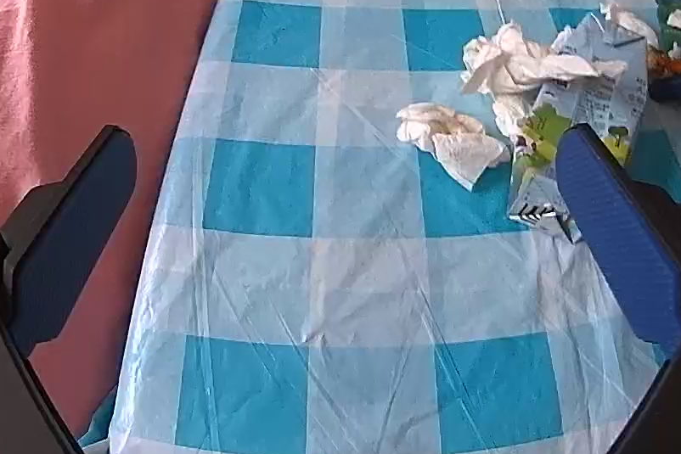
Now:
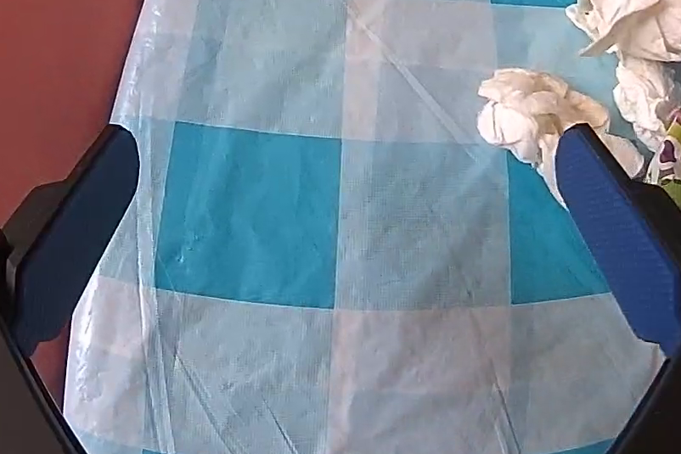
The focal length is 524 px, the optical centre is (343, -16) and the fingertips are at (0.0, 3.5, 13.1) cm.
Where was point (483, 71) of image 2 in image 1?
[402, 106]
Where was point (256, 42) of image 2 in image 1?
[263, 96]
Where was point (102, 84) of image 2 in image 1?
[168, 122]
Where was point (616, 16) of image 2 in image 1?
[476, 67]
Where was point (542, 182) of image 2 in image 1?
[439, 165]
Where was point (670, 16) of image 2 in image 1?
[513, 62]
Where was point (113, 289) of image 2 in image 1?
[175, 232]
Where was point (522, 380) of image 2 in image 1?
[438, 287]
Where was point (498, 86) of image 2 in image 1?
[407, 111]
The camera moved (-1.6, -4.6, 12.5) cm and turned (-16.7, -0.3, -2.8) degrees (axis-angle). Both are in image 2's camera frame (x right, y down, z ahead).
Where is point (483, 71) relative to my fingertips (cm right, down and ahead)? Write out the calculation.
Match in image 1: (402, 106)
Lens distortion: small
With the camera's turn undone = (402, 106) rotated by (16.7, 0.3, 2.8) degrees = (401, -46)
Parallax in y = -46 − 71 = -117 px
Pixels from centre = -46 − (-16) = -30 px
Depth = (focal length × move down − pixels from centre × move ahead) ÷ parallax = (524 × (-4.6) − (-30) × 12.5) ÷ (-117) = (-2410.4 − (-375)) ÷ (-117) = -2035.4 ÷ (-117) = 17.4 cm
Right of the camera ≈ 4.8 cm
Down from the camera ≈ 3.0 cm
Offset = (right, down, depth) − fingertips = (4.8, 3.0, 17.4) − (0.0, 3.5, 13.1) = (4.8, -0.5, 4.3) cm
Would closing now pinch that exact spot? no
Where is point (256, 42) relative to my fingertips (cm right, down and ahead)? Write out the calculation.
Match in image 1: (263, 96)
Lens distortion: small
With the camera's turn undone = (263, 96) rotated by (16.7, 0.3, 2.8) degrees = (266, -62)
Parallax in y = -62 − 42 = -104 px
Pixels from centre = -62 − (-16) = -46 px
Depth = (focal length × move down − pixels from centre × move ahead) ÷ parallax = (524 × (-4.6) − (-46) × 12.5) ÷ (-104) = (-2410.4 − (-575)) ÷ (-104) = -1835.4 ÷ (-104) = 17.6 cm
Right of the camera = (x − centre x) × depth ÷ focal length = (256 − 343) × 17.6 ÷ 524 = -2.9 cm
Down from the camera = (y − centre y) × depth ÷ focal length = (42 − (-16)) × 17.6 ÷ 524 = 1.9 cm
Offset = (right, down, depth) − fingertips = (-2.9, 1.9, 17.6) − (0.0, 3.5, 13.1) = (-2.9, -1.6, 4.5) cm
Would closing now pinch that exact spot? no
